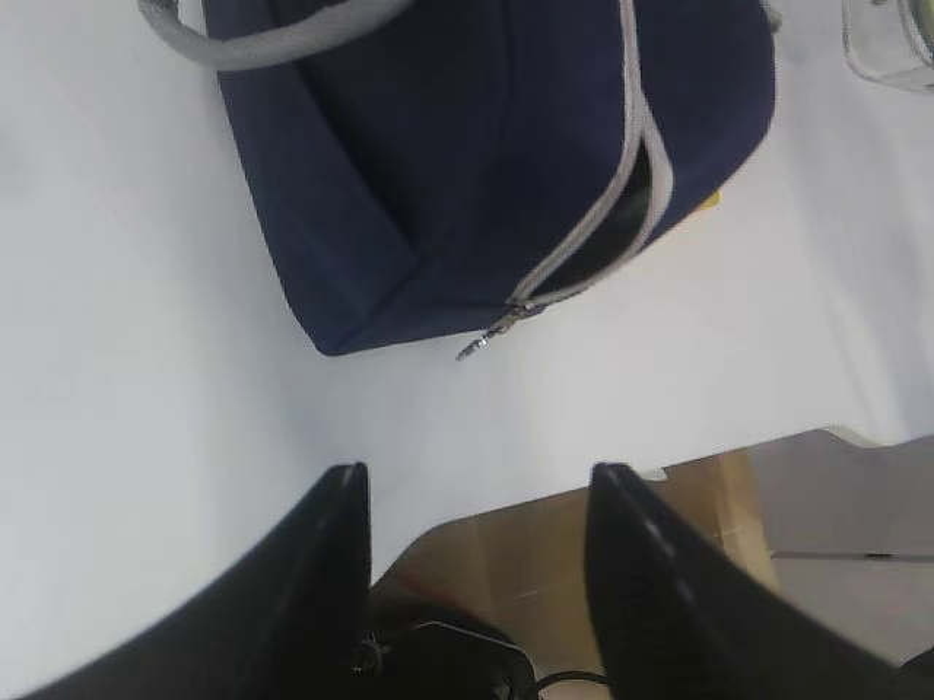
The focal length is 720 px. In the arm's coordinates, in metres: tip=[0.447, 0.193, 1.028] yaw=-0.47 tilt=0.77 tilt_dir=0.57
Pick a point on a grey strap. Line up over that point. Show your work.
Grey strap: at (336, 25)
Going straight down, the gripper lands at: (236, 523)
Error right in the image ~ -0.006 m (as if seen from straight overhead; perspective puts the point's pixel right of the landing spot)
Error up in the image ~ 0.164 m
Image right, in the arm's axes = (cos(yaw), sin(yaw)) = (cos(-0.47), sin(-0.47)) = (0.892, -0.453)
Image up, in the arm's axes = (-sin(yaw), cos(yaw)) = (0.453, 0.892)
Move = error right * image right + error up * image up = -0.006 * (0.892, -0.453) + 0.164 * (0.453, 0.892) = (0.069, 0.149) m
Target = tip + move = (0.447, 0.193) + (0.069, 0.149) = (0.516, 0.342) m
Distance to move = sqrt(0.069**2 + 0.149**2) = 0.164 m
Lined up already (within 0.02 m)? 0.164 >= 0.02, so no
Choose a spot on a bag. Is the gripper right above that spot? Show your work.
Bag: at (469, 159)
Going straight down, the gripper lands at: (236, 523)
Error right in the image ~ 0.037 m
Error up in the image ~ 0.117 m
Image right, in the arm's axes = (cos(yaw), sin(yaw)) = (cos(-0.47), sin(-0.47)) = (0.892, -0.453)
Image up, in the arm's axes = (-sin(yaw), cos(yaw)) = (0.453, 0.892)
Move = error right * image right + error up * image up = 0.037 * (0.892, -0.453) + 0.117 * (0.453, 0.892) = (0.086, 0.088) m
Target = tip + move = (0.447, 0.193) + (0.086, 0.088) = (0.533, 0.281) m
Distance to move = sqrt(0.086**2 + 0.088**2) = 0.123 m
Lined up (within 0.02 m)? 0.123 >= 0.02, so no
